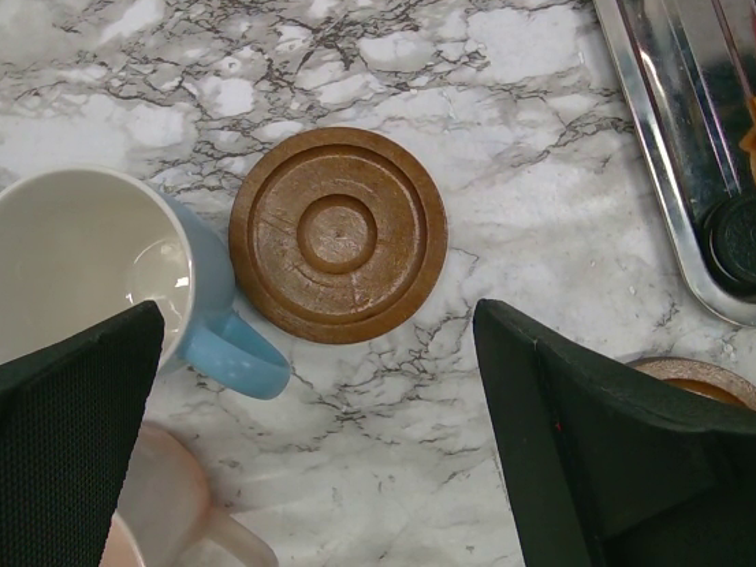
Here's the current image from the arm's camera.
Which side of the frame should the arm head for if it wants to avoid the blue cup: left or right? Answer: Right
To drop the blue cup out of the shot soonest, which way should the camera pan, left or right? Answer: Right
